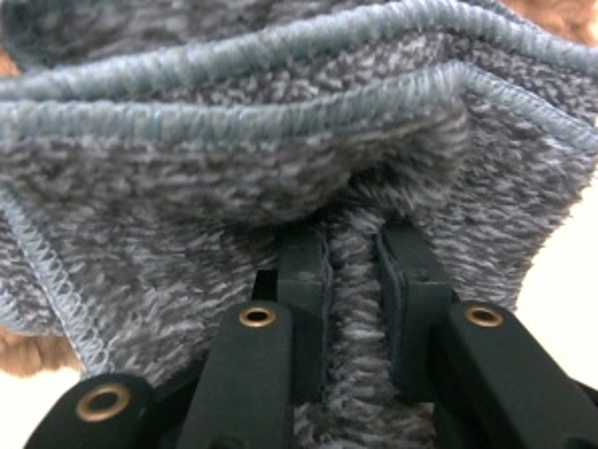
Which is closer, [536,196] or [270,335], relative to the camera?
[270,335]

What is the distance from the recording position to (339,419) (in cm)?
8.2

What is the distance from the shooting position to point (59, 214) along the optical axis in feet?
0.25

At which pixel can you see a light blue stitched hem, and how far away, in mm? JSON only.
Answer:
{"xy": [280, 121], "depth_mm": 74}

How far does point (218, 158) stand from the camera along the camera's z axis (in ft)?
0.24

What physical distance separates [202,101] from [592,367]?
0.17 meters

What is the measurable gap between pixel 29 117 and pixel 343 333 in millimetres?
65

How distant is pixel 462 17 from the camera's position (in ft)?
0.26

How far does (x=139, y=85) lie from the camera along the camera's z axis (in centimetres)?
7.1

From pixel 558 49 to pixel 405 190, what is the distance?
0.04 meters

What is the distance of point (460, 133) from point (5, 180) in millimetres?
79

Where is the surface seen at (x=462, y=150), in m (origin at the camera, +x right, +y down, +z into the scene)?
(0.031, -0.014, 0.083)

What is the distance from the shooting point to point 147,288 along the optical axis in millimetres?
90

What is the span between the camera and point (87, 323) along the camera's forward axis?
0.09m

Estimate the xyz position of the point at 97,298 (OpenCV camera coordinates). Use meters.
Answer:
(-0.039, 0.014, 0.086)

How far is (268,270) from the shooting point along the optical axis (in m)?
0.09
